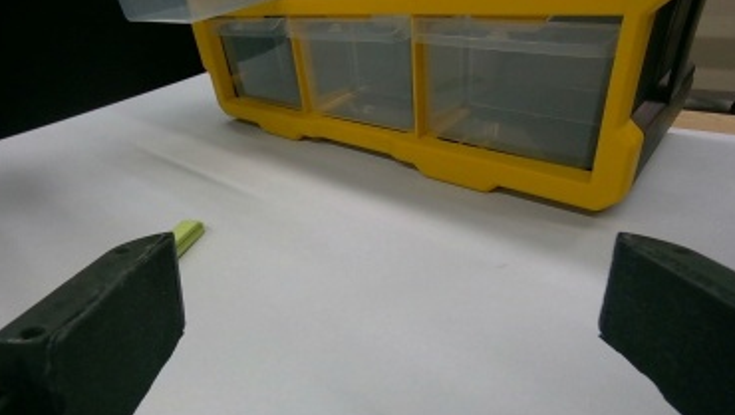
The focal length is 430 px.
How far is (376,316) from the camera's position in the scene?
8.03 inches

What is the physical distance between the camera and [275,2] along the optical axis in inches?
13.56

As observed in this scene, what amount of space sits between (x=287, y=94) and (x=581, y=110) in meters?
0.257

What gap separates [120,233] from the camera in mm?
297

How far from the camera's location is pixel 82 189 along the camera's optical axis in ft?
1.206

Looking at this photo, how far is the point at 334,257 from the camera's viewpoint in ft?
0.811

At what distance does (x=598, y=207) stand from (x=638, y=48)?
0.271ft

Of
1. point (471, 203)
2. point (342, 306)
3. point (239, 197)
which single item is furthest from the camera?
point (239, 197)

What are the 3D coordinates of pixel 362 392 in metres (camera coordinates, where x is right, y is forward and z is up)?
(-0.002, 0.170, -0.074)

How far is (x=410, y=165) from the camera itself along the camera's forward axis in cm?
33.2

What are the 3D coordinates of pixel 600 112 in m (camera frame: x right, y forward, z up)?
(0.122, 0.230, 0.050)

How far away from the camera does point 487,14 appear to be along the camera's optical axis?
0.786ft

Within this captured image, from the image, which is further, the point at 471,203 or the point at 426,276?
the point at 471,203

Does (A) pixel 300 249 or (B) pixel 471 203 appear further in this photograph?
(B) pixel 471 203

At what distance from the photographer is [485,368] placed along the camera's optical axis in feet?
0.570

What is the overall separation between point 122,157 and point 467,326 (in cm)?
38.1

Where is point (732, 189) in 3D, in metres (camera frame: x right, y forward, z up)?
(0.211, 0.257, 0.010)

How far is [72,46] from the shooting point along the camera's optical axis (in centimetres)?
87.5

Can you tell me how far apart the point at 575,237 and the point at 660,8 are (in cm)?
11.6

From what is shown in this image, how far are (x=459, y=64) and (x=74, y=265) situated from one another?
27.8 cm

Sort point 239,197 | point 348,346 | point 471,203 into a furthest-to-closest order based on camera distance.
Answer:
1. point 239,197
2. point 471,203
3. point 348,346

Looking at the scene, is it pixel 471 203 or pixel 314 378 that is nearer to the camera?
pixel 314 378

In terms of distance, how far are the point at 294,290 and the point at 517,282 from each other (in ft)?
0.368
